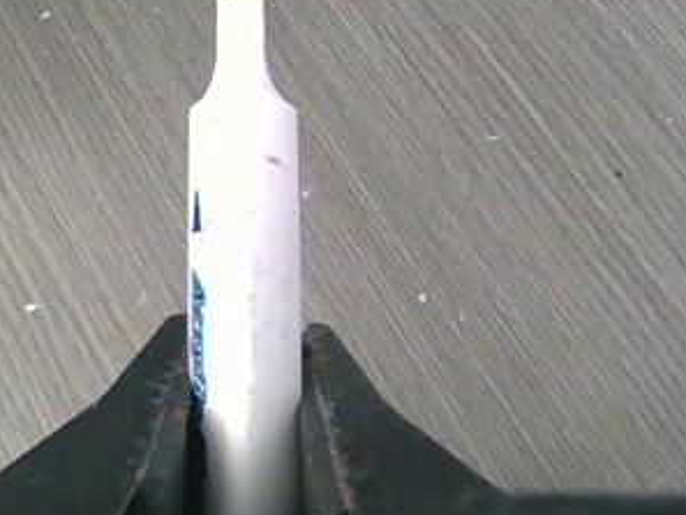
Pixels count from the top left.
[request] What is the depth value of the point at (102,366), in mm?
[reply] ~280 mm
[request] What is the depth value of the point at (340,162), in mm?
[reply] ~291 mm
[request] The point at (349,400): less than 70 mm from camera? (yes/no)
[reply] No
